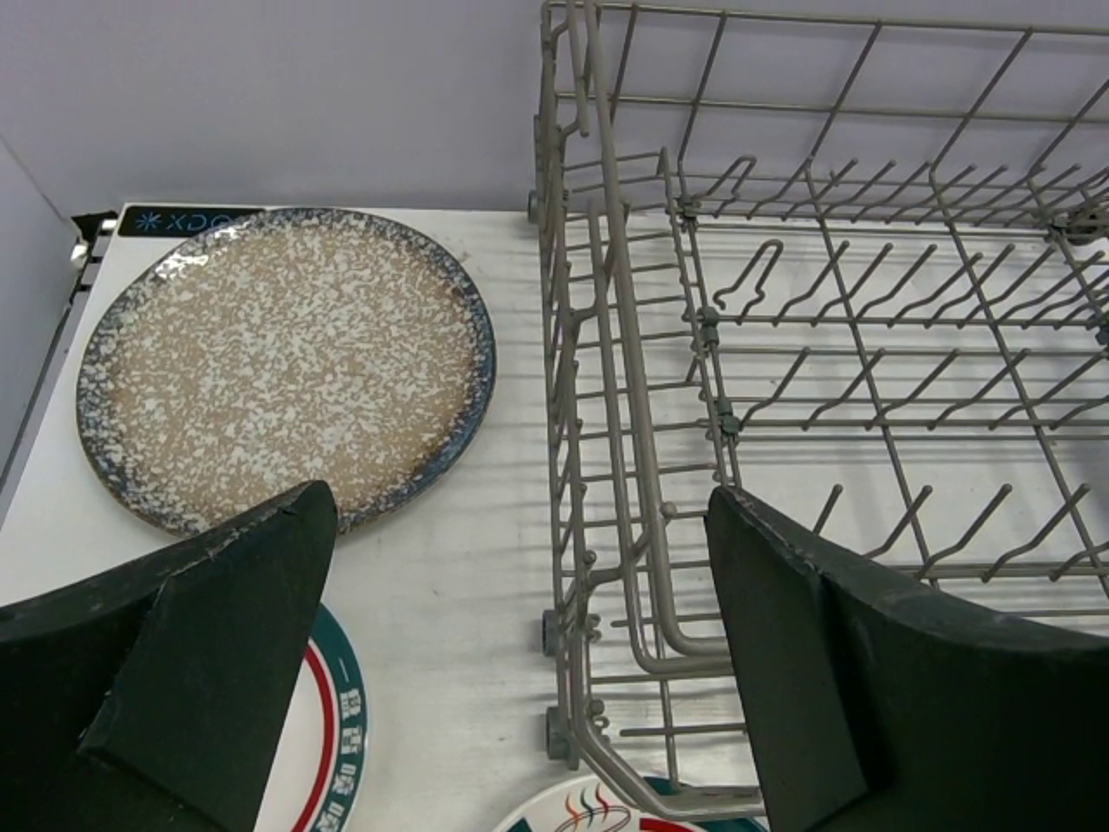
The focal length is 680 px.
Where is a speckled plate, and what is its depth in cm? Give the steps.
Location: (302, 345)
Endpoints: (80, 372), (494, 368)
Span in the image = sqrt((494 - 80)^2 + (372 - 368)^2) = 414 px
Physical span: about 27.3 cm
Distance = focal length * physical span / span in the image = 680 * 27.3 / 414 = 44.8 cm
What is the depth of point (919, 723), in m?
0.07
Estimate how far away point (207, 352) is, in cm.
47.0
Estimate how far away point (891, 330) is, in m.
0.52
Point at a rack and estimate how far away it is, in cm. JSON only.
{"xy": [803, 319], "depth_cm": 51.2}
